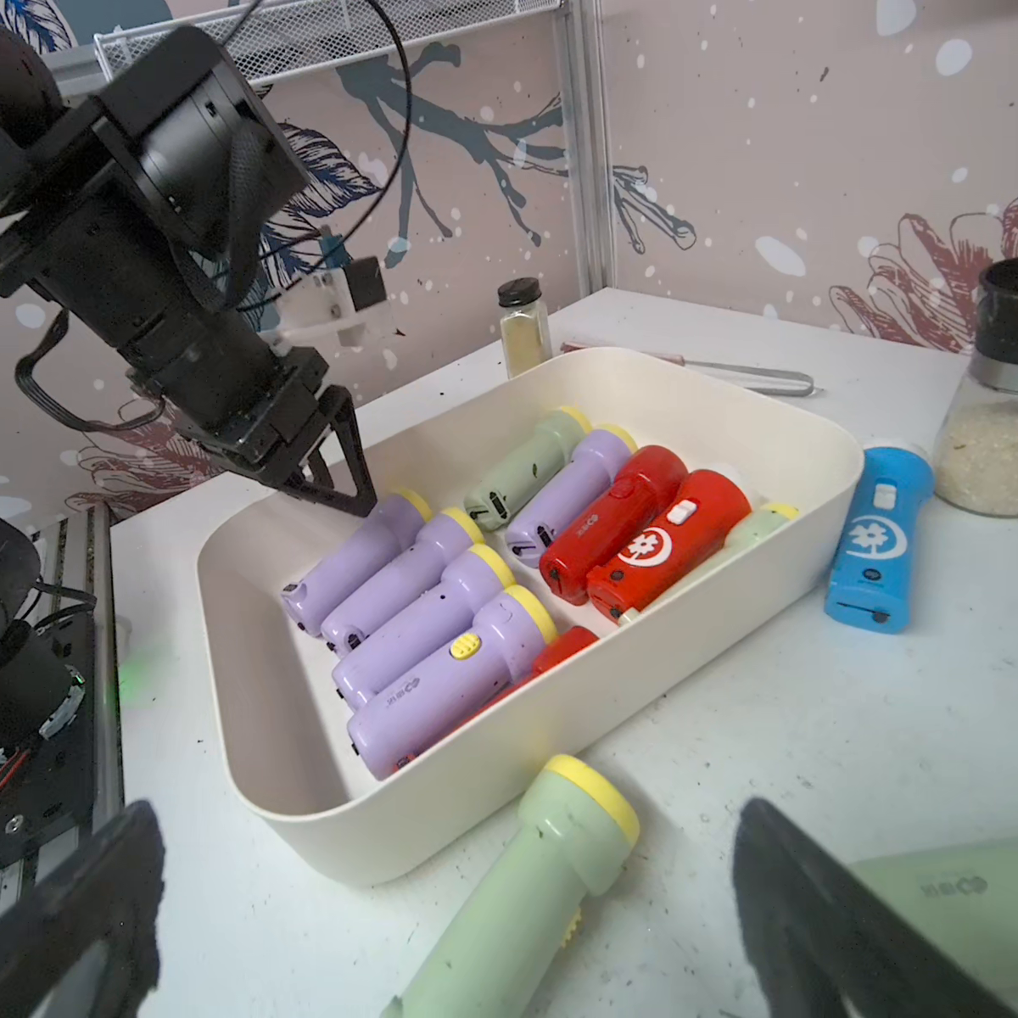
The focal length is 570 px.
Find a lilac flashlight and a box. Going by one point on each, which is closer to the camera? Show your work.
Lilac flashlight: pixel (433, 620), depth ≈ 33.9 cm
Box: pixel (365, 829), depth ≈ 23.0 cm
Compare the depths: 23.0 < 33.9
Answer: box
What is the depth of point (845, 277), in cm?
58.1
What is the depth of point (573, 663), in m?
0.25
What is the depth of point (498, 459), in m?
0.49
